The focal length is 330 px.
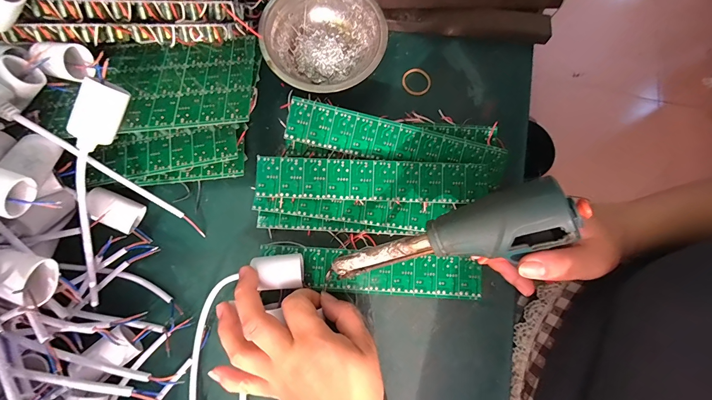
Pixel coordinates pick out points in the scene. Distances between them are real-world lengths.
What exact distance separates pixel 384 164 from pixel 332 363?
6.49 inches

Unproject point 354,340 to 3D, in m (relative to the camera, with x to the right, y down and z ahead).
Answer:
(-0.001, 0.111, 0.256)

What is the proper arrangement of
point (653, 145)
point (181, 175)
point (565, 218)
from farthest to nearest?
1. point (653, 145)
2. point (181, 175)
3. point (565, 218)

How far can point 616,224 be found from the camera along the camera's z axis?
261 mm

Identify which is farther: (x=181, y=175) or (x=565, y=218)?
(x=181, y=175)

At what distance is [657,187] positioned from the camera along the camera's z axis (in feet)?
4.01

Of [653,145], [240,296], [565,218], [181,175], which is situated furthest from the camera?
[653,145]

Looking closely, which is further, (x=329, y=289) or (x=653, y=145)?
(x=653, y=145)

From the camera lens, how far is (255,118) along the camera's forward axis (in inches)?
13.76

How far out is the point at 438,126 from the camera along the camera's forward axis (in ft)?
1.04

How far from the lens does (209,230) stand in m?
0.32

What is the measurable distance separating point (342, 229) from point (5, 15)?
31.0cm

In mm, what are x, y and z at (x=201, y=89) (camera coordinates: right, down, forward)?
(-135, -97, 285)

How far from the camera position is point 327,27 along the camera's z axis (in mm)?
374

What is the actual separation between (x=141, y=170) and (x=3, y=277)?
0.12 metres

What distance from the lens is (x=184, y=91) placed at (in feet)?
0.93

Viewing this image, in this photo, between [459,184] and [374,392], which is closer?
[374,392]

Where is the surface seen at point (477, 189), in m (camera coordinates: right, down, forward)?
(0.108, -0.009, 0.290)

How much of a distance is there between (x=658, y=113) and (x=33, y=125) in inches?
66.96

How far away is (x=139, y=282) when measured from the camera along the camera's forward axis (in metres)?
0.30

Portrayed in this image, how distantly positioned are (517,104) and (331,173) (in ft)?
0.78

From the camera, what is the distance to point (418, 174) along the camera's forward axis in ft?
0.95

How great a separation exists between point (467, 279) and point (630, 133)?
1.37 meters
